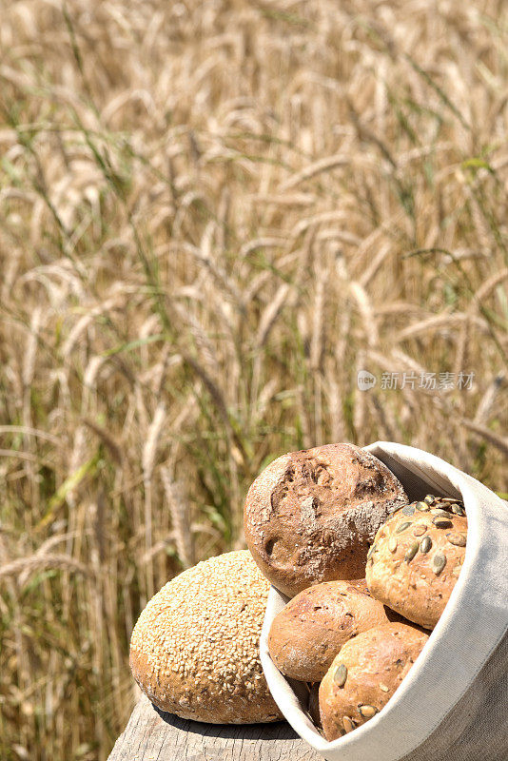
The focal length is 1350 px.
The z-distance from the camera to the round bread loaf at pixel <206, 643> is thirty-three inches.
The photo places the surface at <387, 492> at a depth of thirty-one inches.
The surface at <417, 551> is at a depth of twenty-eight inches.
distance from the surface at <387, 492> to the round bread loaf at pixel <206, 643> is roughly six inches
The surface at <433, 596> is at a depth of twenty-eight inches.
